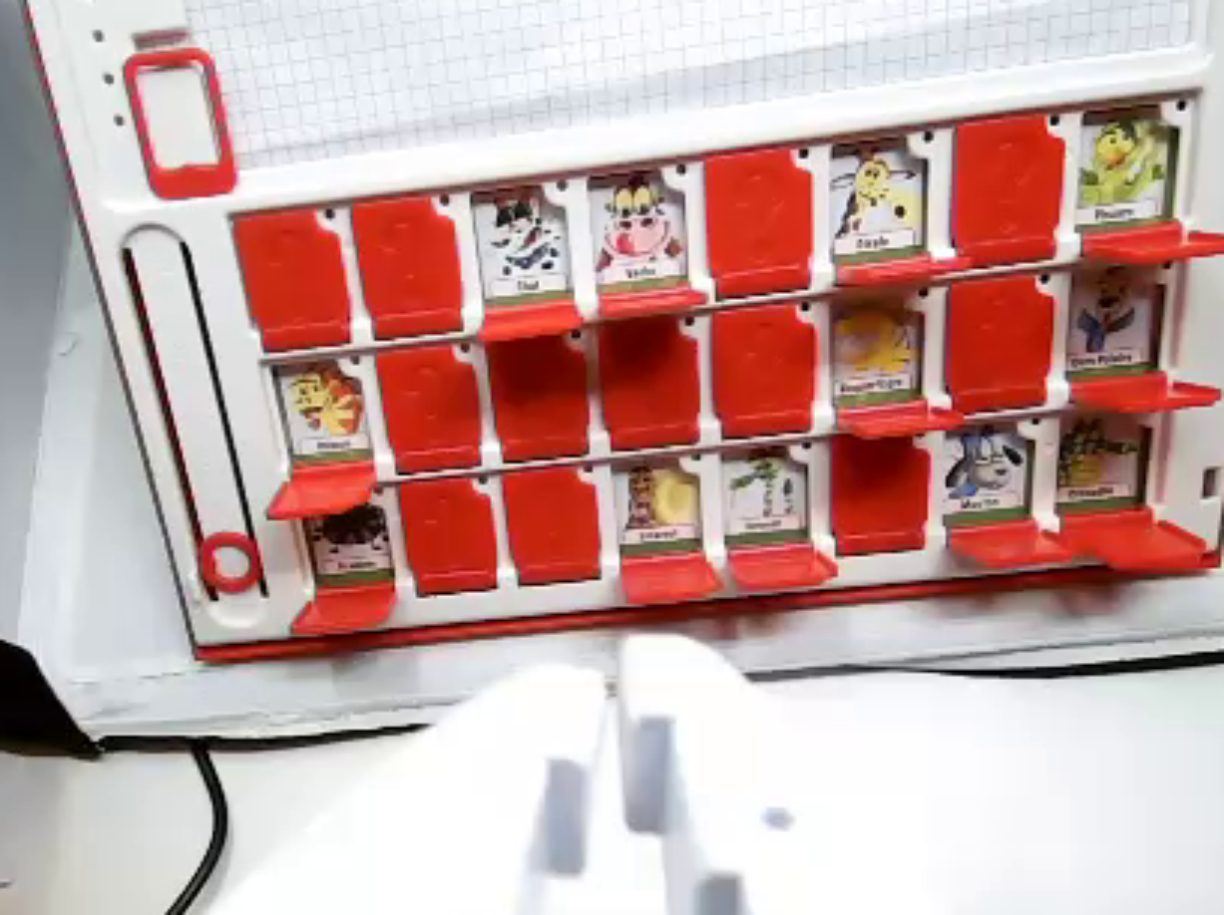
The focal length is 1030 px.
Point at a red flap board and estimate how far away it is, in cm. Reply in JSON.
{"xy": [288, 252], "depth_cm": 28.2}
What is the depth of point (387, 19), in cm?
26.2
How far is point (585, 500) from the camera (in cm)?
30.5
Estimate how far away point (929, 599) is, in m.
0.316
